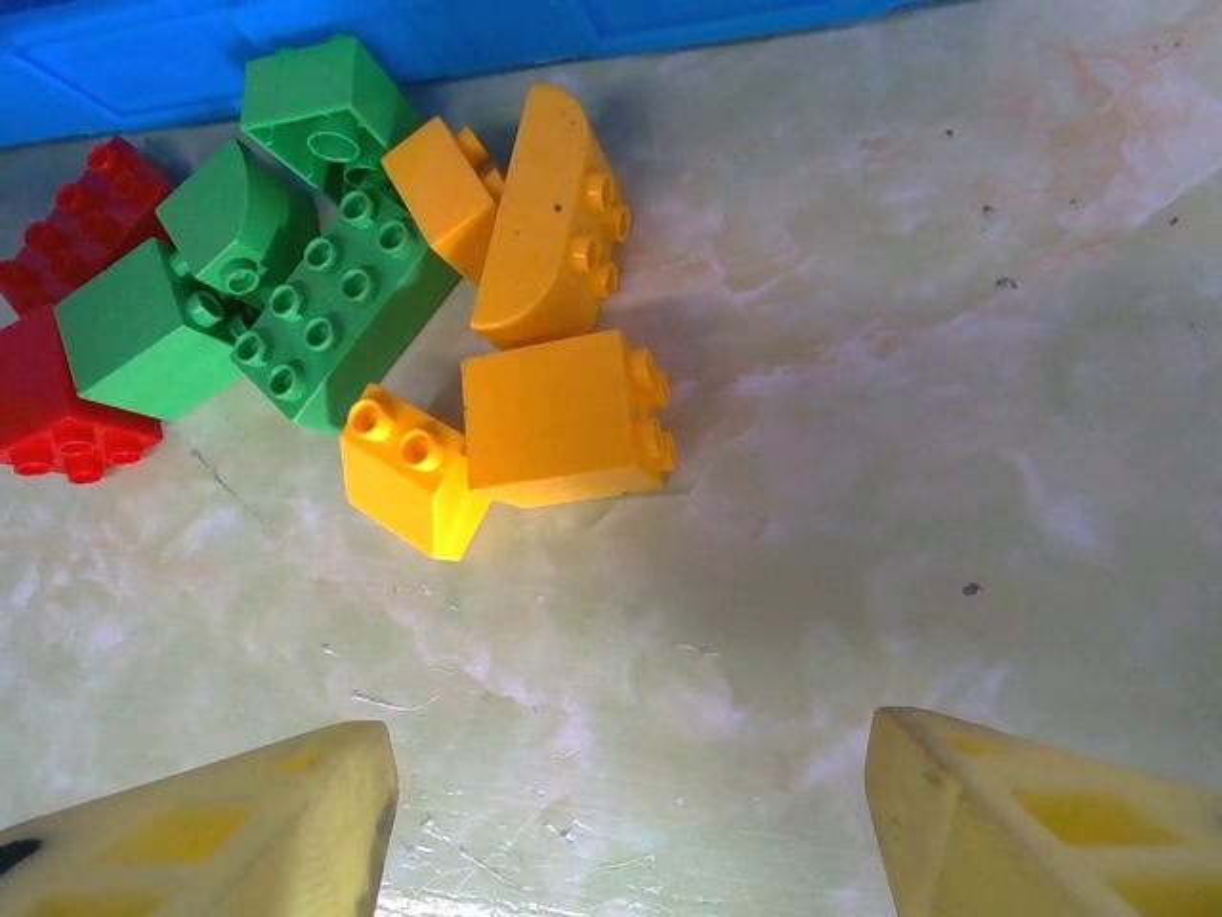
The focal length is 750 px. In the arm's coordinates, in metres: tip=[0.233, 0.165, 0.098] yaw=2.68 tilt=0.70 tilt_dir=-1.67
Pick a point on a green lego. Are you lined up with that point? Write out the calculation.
Green lego: at (367, 285)
Where the gripper would land if lowered straight down: (735, 687)
Offset right in the picture ≈ -0.085 m
Offset up in the picture ≈ 0.102 m
Picture right, in the arm's axes = (cos(yaw), sin(yaw)) = (cos(2.68), sin(2.68)) = (-0.895, 0.445)
Picture up, in the arm's axes = (-sin(yaw), cos(yaw)) = (-0.445, -0.895)
Move = offset right × picture right + offset up × picture up = -0.085 × (-0.895, 0.445) + 0.102 × (-0.445, -0.895) = (0.031, -0.129) m
Target = tip + move = (0.233, 0.165) + (0.031, -0.129) = (0.264, 0.036) m
Distance to move = √(0.031² + (-0.129)²) = 0.133 m
Lined up (within 0.02 m)? 0.133 ≥ 0.02, so no
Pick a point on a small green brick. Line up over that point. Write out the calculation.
Small green brick: at (146, 333)
Where the gripper would land if lowered straight down: (735, 687)
Offset right in the picture ≈ -0.150 m
Offset up in the picture ≈ 0.094 m
Picture right, in the arm's axes = (cos(yaw), sin(yaw)) = (cos(2.68), sin(2.68)) = (-0.895, 0.445)
Picture up, in the arm's axes = (-sin(yaw), cos(yaw)) = (-0.445, -0.895)
Move = offset right × picture right + offset up × picture up = -0.150 × (-0.895, 0.445) + 0.094 × (-0.445, -0.895) = (0.092, -0.151) m
Target = tip + move = (0.233, 0.165) + (0.092, -0.151) = (0.325, 0.014) m
Distance to move = √(0.092² + (-0.151)²) = 0.177 m
Lined up before the move (within 0.02 m)? 0.177 ≥ 0.02, so no
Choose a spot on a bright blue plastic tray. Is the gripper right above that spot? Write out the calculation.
Bright blue plastic tray: at (86, 65)
Where the gripper would land if lowered straight down: (735, 687)
Offset right in the picture ≈ -0.162 m
Offset up in the picture ≈ 0.168 m
Picture right, in the arm's axes = (cos(yaw), sin(yaw)) = (cos(2.68), sin(2.68)) = (-0.895, 0.445)
Picture up, in the arm's axes = (-sin(yaw), cos(yaw)) = (-0.445, -0.895)
Move = offset right × picture right + offset up × picture up = -0.162 × (-0.895, 0.445) + 0.168 × (-0.445, -0.895) = (0.070, -0.222) m
Target = tip + move = (0.233, 0.165) + (0.070, -0.222) = (0.303, -0.057) m
Distance to move = √(0.070² + (-0.222)²) = 0.233 m
Lined up (within 0.02 m)? 0.233 ≥ 0.02, so no
